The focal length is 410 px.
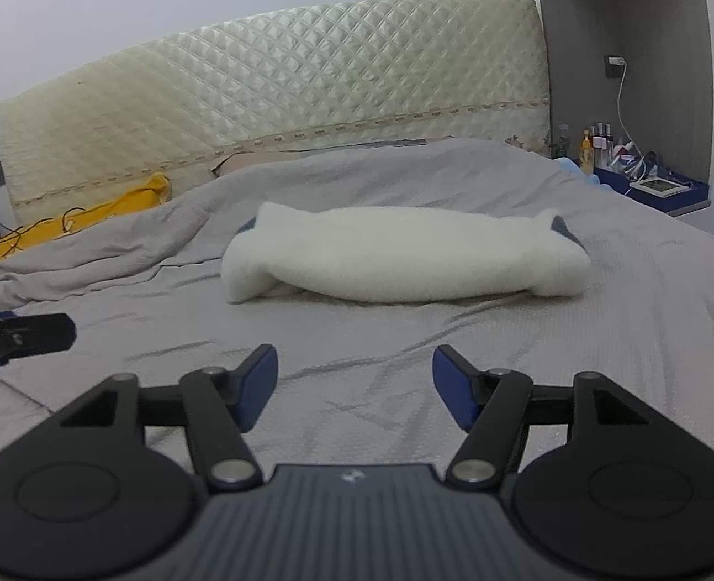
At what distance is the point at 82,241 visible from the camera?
75.1 cm

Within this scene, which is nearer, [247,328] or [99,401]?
[99,401]

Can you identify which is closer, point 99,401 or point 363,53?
point 99,401

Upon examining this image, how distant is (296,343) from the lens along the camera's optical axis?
491 millimetres

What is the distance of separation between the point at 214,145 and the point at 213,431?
1.112m

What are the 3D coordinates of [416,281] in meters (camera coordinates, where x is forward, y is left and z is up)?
(0.512, -0.075, 0.012)

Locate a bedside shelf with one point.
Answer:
[663,203]

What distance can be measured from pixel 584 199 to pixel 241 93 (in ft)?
2.951

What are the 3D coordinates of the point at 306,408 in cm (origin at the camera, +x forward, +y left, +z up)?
(39.4, 5.0, -11.8)

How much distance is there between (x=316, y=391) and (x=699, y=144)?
1365mm

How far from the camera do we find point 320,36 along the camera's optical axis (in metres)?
0.954

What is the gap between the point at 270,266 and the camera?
1.817 ft

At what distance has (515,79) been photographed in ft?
3.533

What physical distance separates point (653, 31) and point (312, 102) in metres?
1.195

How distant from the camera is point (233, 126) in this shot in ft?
3.346

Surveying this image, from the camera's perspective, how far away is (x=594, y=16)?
3.327ft

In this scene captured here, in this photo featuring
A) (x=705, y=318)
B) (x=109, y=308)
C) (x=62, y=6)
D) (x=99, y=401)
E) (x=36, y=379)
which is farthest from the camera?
(x=62, y=6)

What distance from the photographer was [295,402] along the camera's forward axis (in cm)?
40.3
